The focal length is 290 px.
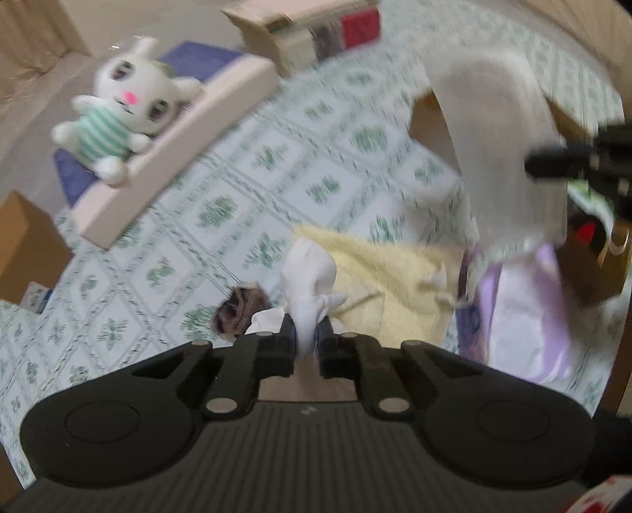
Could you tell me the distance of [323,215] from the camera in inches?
12.75

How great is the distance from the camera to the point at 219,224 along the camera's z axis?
33.5 centimetres

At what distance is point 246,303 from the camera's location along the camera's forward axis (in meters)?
0.251

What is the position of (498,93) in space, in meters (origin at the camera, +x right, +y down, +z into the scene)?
(0.109, -0.090, 0.125)

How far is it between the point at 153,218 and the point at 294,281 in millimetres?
294

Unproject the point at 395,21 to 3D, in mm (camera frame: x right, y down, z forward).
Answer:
(195, -509, 486)

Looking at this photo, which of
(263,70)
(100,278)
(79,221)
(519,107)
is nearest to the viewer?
(519,107)

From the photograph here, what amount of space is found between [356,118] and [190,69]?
0.929ft

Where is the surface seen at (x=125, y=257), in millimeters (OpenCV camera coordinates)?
(-240, 9, 335)

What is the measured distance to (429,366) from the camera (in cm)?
7.7

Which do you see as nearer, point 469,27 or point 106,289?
point 106,289

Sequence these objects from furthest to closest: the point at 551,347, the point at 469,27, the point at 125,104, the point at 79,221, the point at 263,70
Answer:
the point at 469,27 → the point at 263,70 → the point at 79,221 → the point at 125,104 → the point at 551,347

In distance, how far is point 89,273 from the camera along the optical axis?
1.090 ft

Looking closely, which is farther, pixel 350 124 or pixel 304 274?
pixel 350 124

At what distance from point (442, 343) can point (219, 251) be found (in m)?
0.257

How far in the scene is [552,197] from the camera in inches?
5.57

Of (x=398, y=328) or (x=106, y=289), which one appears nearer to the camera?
(x=398, y=328)

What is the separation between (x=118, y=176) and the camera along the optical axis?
0.298 meters

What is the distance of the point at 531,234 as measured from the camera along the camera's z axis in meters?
0.163

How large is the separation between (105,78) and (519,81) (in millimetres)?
408

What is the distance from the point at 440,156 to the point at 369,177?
98 millimetres

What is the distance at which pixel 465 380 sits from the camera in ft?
0.217

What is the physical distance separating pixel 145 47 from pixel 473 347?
1.645 ft
